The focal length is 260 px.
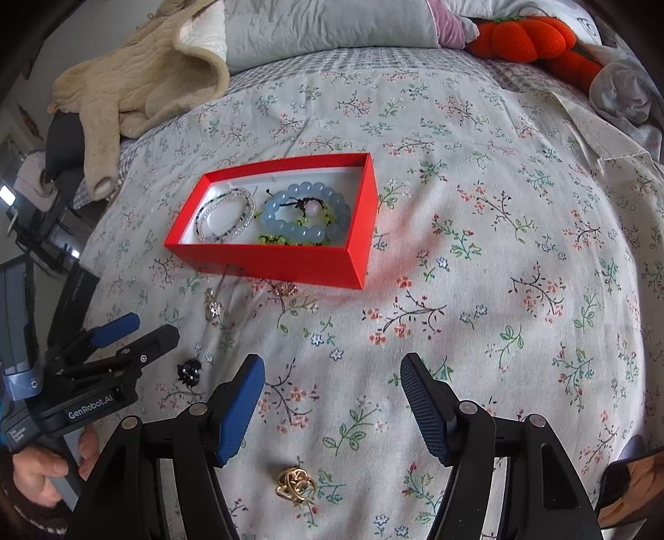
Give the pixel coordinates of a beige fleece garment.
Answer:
(140, 79)

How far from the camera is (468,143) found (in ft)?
0.777

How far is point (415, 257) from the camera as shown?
0.629ft

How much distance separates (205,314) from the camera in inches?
8.83

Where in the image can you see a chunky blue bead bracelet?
(305, 216)

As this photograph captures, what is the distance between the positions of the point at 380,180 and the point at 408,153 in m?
0.054

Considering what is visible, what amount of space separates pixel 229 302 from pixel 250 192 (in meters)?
0.104

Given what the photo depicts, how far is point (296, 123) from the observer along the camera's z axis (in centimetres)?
33.4

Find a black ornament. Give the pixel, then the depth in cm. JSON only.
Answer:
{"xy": [189, 370], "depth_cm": 19.3}

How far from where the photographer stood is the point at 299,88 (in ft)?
1.081

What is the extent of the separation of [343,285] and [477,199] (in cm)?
15.2

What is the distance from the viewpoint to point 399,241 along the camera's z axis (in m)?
0.205

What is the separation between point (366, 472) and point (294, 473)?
0.154 feet

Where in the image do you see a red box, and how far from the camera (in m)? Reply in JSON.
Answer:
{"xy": [265, 259], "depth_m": 0.178}

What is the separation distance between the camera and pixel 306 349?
0.600 ft

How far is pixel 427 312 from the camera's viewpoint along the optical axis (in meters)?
0.175

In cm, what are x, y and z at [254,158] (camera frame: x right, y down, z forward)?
(-10.7, -18.0, 30.0)

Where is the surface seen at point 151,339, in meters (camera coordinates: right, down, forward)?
(-0.123, 0.032, 0.140)

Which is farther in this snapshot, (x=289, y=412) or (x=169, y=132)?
(x=169, y=132)

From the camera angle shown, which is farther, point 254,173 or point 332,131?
point 332,131
